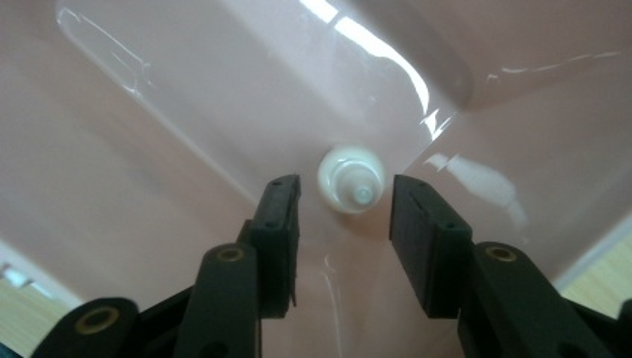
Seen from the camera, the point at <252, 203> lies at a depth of 19 cm.
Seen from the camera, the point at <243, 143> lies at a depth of 19 cm.
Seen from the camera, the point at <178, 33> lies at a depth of 18 cm.
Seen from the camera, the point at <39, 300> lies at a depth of 21 cm.
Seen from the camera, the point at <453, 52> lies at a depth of 18 cm.
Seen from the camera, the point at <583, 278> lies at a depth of 21 cm.
